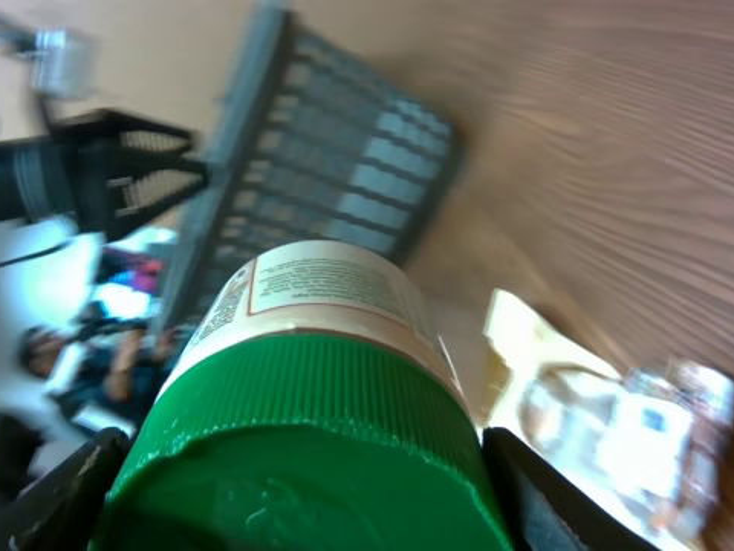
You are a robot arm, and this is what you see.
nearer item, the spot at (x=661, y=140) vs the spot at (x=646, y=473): the spot at (x=646, y=473)
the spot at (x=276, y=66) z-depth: 464 millimeters
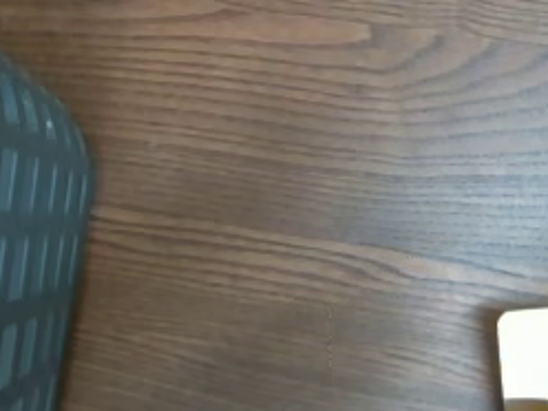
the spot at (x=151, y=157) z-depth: 414 millimeters
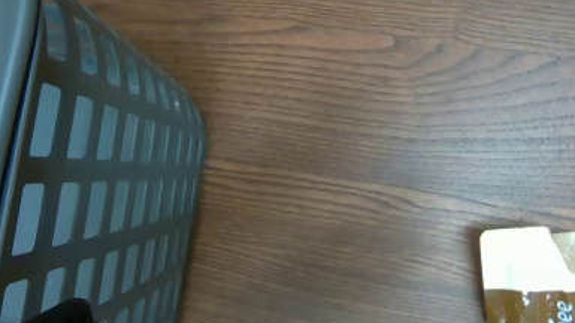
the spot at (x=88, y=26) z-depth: 217 millimeters
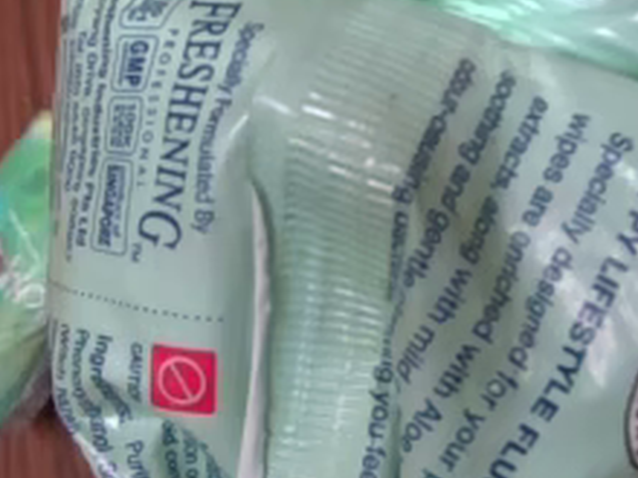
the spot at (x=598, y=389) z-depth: 66 millimeters
